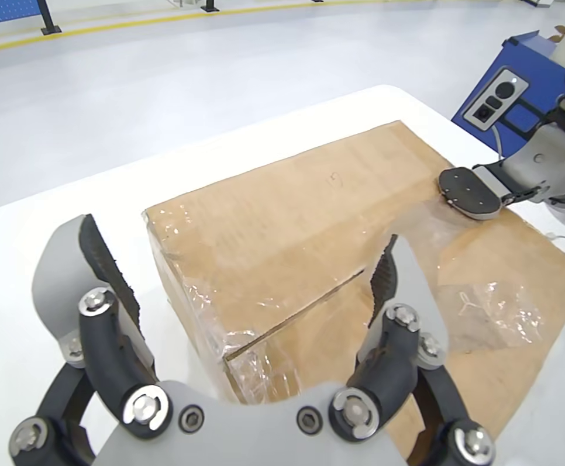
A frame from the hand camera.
[request] please estimate depth for the spot at pixel (241, 52)
[reply] ~2.17 m
[request] Which object has the greater depth, the spot at pixel (88, 13) or the spot at pixel (474, 49)?
[reply] the spot at pixel (474, 49)
[request] How much greater is the camera distance to the spot at pixel (285, 66) than to the spot at pixel (503, 200)?
[reply] ~1.88 m
